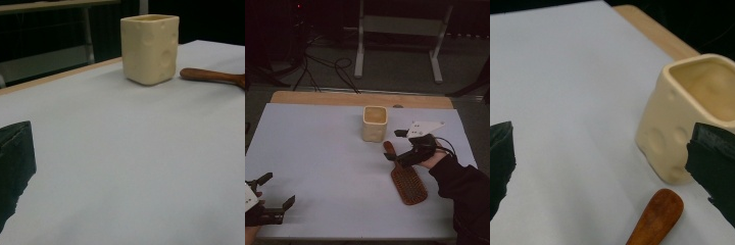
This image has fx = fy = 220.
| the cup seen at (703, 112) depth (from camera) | 18.2 centimetres |
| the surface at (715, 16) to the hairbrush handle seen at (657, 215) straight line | 157.5 centimetres |
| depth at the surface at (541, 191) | 22.7 centimetres |
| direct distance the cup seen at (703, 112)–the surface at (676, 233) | 12.5 centimetres |
